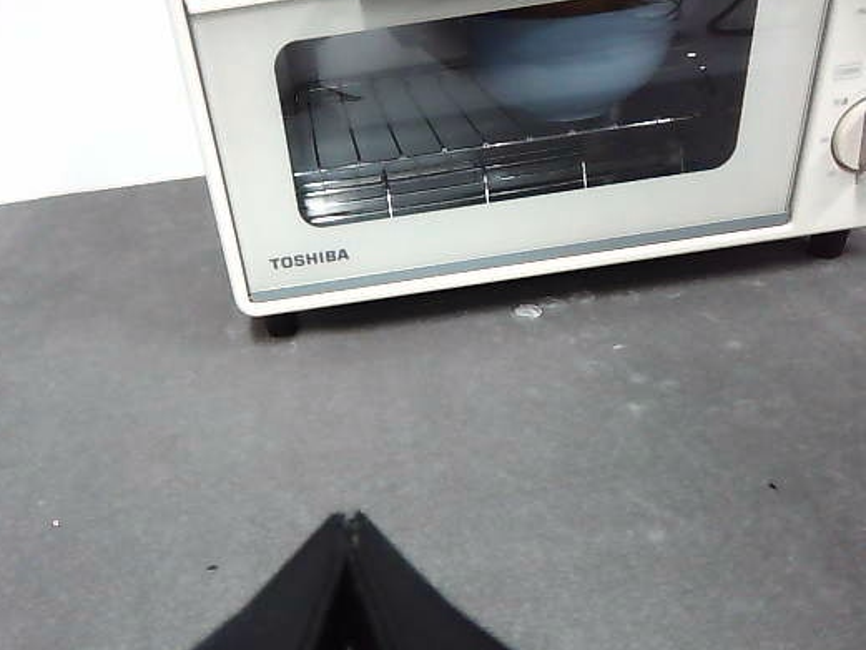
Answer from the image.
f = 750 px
The alignment correction needed for the blue bowl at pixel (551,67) in the gripper's own frame is 9.4 cm right and 8.6 cm up.
The axial distance from the jaws to the blue bowl is 27.7 cm.
